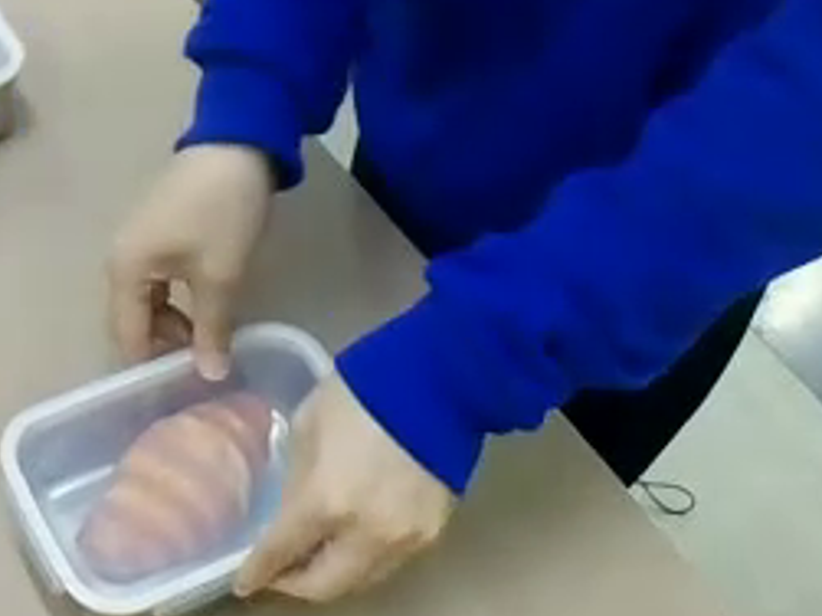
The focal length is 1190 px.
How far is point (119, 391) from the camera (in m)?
0.65
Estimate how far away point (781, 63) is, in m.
0.49
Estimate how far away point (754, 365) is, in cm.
199.1
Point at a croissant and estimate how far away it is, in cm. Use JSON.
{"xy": [178, 496], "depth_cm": 61.8}
